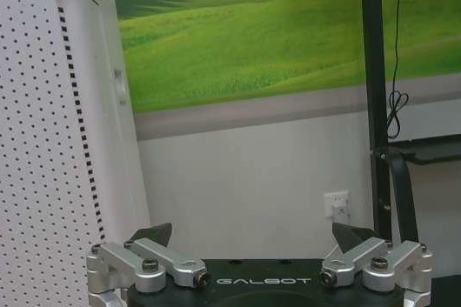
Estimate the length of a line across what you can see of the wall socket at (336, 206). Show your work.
Real span ≈ 7.6 cm
Edge pixels: (325, 206), (349, 206)
Span in pixels = 349 - 325 = 24 px
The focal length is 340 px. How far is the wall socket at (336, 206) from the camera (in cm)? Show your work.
Distance from the camera = focal length × real span / span in pixels = 340 × 7.6 / 24 = 107.7 cm
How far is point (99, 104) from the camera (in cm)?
55.9
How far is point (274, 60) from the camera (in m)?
1.064
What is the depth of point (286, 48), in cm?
106.0
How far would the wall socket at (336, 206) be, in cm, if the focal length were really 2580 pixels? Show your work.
Distance from the camera = focal length × real span / span in pixels = 2580 × 7.6 / 24 = 817.0 cm
